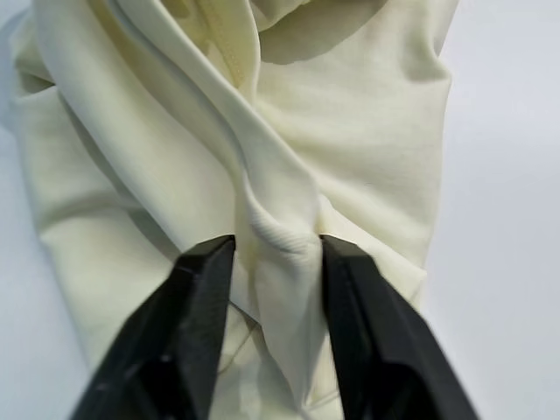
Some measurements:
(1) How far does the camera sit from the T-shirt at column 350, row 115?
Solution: Somewhere near 5.5 inches.
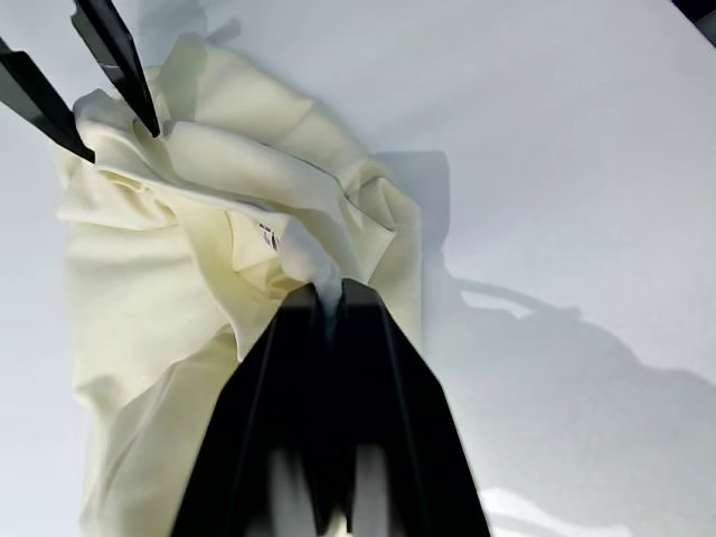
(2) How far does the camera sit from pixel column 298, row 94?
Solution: Somewhere near 8.7 inches.
